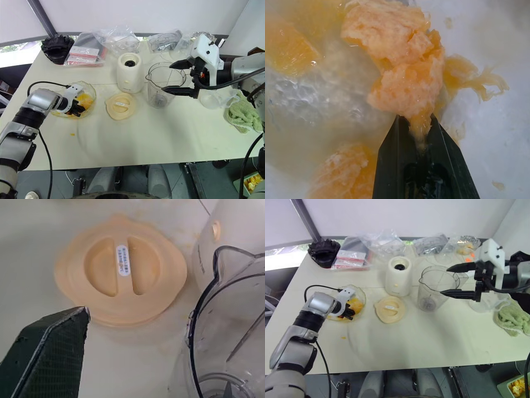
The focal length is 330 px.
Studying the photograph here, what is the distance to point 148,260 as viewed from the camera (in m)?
0.36

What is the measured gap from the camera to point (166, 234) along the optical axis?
0.40 m

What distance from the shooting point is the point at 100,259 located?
0.36 metres

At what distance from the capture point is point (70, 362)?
86mm

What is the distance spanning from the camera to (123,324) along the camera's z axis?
0.32 metres

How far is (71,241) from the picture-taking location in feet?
1.24

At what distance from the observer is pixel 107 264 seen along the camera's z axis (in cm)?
35.9

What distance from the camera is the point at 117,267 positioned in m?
0.34

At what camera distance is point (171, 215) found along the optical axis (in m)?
0.41
